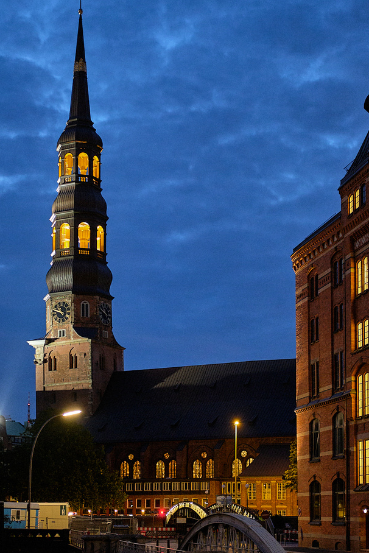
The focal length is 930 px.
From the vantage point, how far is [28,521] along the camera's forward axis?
171 feet

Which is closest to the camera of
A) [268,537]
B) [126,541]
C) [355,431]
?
[268,537]

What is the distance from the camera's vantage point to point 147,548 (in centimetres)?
3652

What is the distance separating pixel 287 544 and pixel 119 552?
19535 millimetres

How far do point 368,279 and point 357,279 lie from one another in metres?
1.79

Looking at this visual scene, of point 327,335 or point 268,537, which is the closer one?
point 268,537

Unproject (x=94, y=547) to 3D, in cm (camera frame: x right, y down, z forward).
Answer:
(-412, 1233, 4270)

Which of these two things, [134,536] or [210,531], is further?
[134,536]

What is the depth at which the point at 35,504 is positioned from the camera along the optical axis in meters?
62.4

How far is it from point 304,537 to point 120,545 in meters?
16.1

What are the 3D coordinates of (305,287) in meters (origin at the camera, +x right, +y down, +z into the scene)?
(7.58, 0.66, 58.38)

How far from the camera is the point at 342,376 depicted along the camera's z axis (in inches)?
2018

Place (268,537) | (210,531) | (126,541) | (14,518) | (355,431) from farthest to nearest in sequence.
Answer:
(14,518) > (355,431) > (126,541) > (210,531) > (268,537)

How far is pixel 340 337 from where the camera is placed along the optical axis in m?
51.8

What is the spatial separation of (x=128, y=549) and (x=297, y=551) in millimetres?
11726

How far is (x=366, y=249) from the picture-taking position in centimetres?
4831

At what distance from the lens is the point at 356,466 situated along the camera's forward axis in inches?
1888

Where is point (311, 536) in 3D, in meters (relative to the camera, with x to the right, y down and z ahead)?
(7.22, 14.76, 53.38)

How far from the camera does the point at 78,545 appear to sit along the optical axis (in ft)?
173

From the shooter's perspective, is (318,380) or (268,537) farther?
(318,380)

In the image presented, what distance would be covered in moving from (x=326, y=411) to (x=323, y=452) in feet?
7.50

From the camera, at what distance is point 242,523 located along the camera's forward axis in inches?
1194

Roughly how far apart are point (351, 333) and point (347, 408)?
3975 mm
